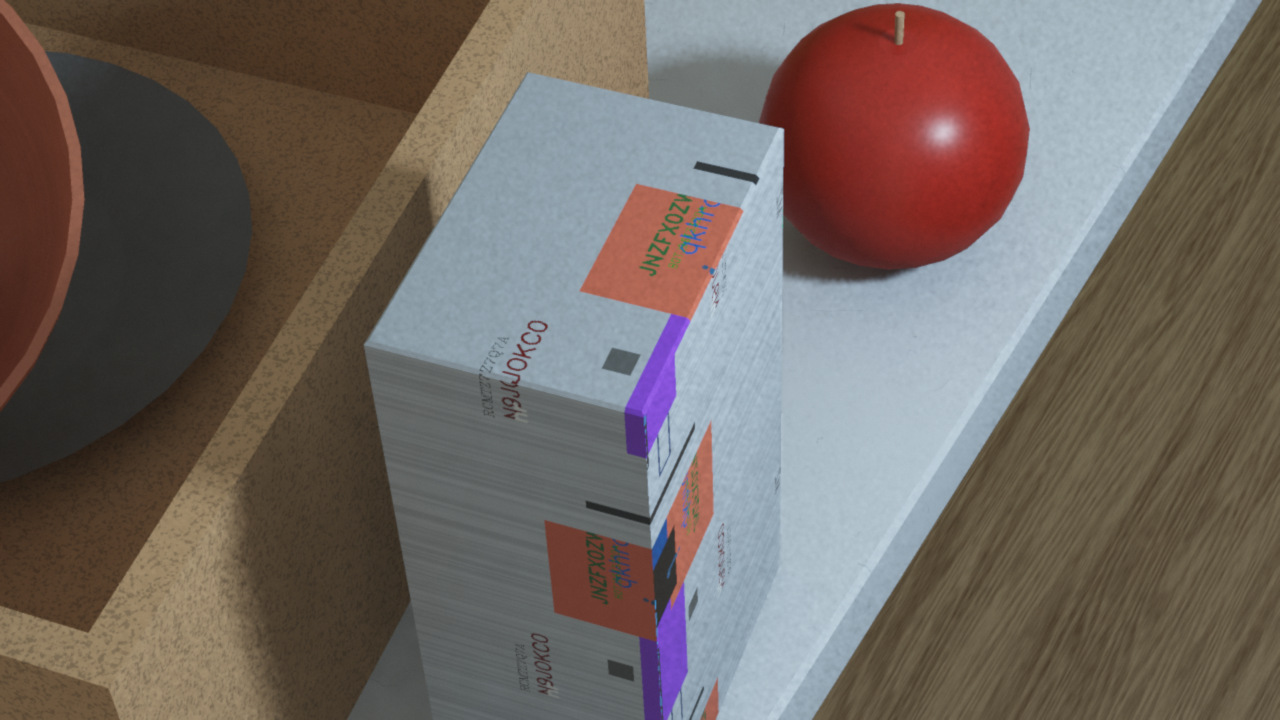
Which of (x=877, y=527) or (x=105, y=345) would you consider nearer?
(x=877, y=527)

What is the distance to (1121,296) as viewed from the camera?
1.99 m

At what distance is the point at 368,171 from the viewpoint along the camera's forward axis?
2.459 feet

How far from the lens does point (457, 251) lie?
1.654 feet

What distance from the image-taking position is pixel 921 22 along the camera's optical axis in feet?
2.24

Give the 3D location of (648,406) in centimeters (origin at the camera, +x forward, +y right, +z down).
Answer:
(47.4, 0.2, 0.9)

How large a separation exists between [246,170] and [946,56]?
0.737 feet

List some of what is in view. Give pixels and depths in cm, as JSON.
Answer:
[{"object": "box", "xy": [590, 410], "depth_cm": 47.7}]

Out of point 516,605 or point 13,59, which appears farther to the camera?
point 13,59

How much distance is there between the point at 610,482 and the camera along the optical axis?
49.2 cm

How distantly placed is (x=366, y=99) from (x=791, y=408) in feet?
0.61

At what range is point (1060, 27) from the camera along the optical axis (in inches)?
30.98

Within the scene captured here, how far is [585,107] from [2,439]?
22.5 cm

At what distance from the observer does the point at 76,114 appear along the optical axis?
29.70 inches

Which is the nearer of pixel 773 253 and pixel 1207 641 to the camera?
pixel 773 253

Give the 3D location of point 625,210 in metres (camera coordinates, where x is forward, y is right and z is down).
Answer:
(0.511, -0.003, -0.032)

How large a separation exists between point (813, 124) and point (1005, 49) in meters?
0.13

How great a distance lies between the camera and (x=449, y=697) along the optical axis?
58.0 cm
